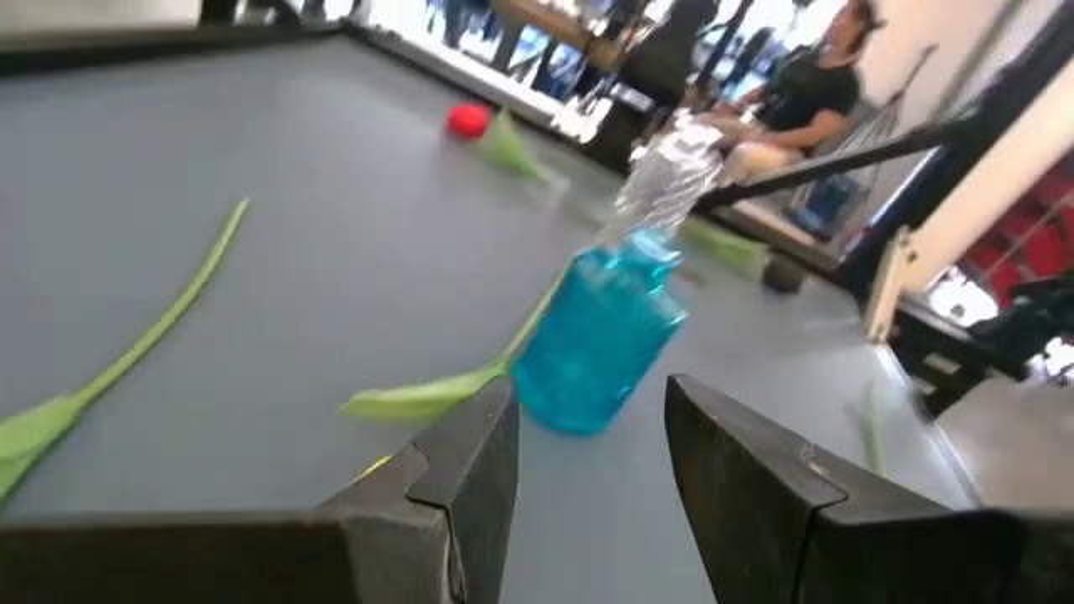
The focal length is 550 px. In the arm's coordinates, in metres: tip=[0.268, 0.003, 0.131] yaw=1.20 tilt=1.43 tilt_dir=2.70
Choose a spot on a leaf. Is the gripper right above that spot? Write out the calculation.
Leaf: at (31, 428)
Where the gripper would land: below the image
Offset right in the image: about -0.140 m
Offset up in the image: about 0.049 m
Image right, in the arm's axes = (cos(yaw), sin(yaw)) = (cos(1.20), sin(1.20)) = (0.362, 0.932)
Image up, in the arm's axes = (-sin(yaw), cos(yaw)) = (-0.932, 0.362)
Move = offset right * image right + offset up * image up = -0.140 * (0.362, 0.932) + 0.049 * (-0.932, 0.362) = (-0.096, -0.113) m
New position = tip + move = (0.268, 0.003) + (-0.096, -0.113) = (0.172, -0.110) m
Length of the move = sqrt((-0.096)^2 + (-0.113)^2) = 0.148 m
Lined up (within 0.02 m)? 0.148 >= 0.02, so no
